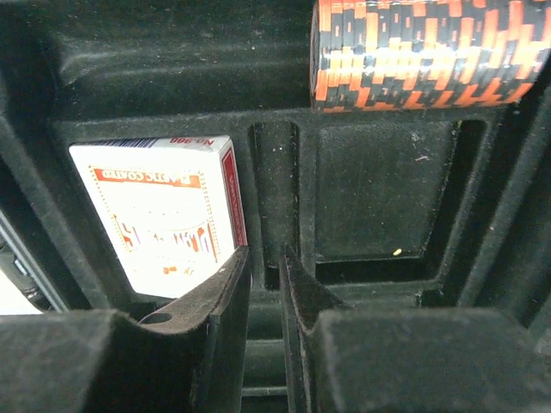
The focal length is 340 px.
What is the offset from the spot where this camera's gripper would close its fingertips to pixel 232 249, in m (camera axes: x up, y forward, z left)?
(0.000, 0.011, 0.016)

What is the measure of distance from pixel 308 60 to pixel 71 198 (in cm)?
11.4

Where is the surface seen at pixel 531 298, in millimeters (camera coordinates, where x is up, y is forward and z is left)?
(-38, 142, -108)

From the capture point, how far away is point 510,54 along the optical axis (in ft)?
0.313

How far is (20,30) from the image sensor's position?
0.116m

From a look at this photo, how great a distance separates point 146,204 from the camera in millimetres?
151

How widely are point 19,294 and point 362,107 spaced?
0.255 meters

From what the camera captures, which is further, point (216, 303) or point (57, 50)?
point (57, 50)

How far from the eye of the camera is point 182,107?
131 mm

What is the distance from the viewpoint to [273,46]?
129mm

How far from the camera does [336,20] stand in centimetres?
9.4

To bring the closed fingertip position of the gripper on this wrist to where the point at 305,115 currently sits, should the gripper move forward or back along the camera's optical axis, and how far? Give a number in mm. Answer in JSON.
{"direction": "back", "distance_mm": 21}

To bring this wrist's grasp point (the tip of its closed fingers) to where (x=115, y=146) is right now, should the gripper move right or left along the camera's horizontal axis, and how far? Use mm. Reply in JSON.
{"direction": "left", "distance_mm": 59}

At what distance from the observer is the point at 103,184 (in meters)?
0.144

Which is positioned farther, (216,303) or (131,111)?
(131,111)

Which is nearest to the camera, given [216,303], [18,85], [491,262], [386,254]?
[216,303]

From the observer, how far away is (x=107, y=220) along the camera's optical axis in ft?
0.511

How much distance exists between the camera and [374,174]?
0.542ft

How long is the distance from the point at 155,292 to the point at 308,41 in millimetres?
149

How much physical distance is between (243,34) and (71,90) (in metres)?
0.073

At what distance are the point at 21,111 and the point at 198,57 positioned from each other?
2.60 inches

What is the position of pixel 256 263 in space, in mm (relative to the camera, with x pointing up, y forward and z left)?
(-29, 180, 11)

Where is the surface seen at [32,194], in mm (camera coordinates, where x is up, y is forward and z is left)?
(6, 130, 96)

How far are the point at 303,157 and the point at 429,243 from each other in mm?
98

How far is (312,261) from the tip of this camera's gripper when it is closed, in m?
0.041

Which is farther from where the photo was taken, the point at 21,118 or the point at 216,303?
the point at 21,118

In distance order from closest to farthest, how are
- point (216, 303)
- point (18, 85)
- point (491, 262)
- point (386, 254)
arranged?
point (216, 303) → point (18, 85) → point (491, 262) → point (386, 254)
